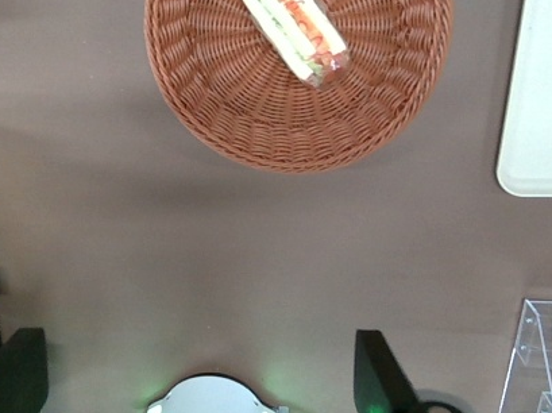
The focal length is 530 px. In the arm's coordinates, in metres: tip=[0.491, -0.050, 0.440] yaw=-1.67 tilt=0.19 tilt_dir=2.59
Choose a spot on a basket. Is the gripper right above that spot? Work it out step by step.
Basket: at (215, 81)
Where the gripper would land: (263, 86)
Gap right in the picture ~ -0.053 m
Gap up in the picture ~ 0.005 m
Picture right, in the arm's axes = (cos(yaw), sin(yaw)) = (cos(-1.67), sin(-1.67)) = (-0.099, -0.995)
Picture up, in the arm's axes = (-sin(yaw), cos(yaw)) = (0.995, -0.099)
Move = gap right * picture right + gap up * picture up = -0.053 * (-0.099, -0.995) + 0.005 * (0.995, -0.099) = (0.010, 0.052) m
Goal = tip + move = (0.491, -0.050) + (0.010, 0.052) = (0.501, 0.002) m
Distance to move = sqrt(0.010**2 + 0.052**2) = 0.053 m
Lined up (within 0.02 m)? 0.053 >= 0.02, so no
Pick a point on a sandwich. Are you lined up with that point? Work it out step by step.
Sandwich: at (290, 15)
Where the gripper would land: (263, 86)
Gap right in the picture ~ 0.026 m
Gap up in the picture ~ 0.078 m
Picture right, in the arm's axes = (cos(yaw), sin(yaw)) = (cos(-1.67), sin(-1.67)) = (-0.099, -0.995)
Picture up, in the arm's axes = (-sin(yaw), cos(yaw)) = (0.995, -0.099)
Move = gap right * picture right + gap up * picture up = 0.026 * (-0.099, -0.995) + 0.078 * (0.995, -0.099) = (0.075, -0.034) m
Goal = tip + move = (0.491, -0.050) + (0.075, -0.034) = (0.566, -0.084) m
Distance to move = sqrt(0.075**2 + (-0.034)**2) = 0.082 m
Lined up (within 0.02 m)? 0.082 >= 0.02, so no
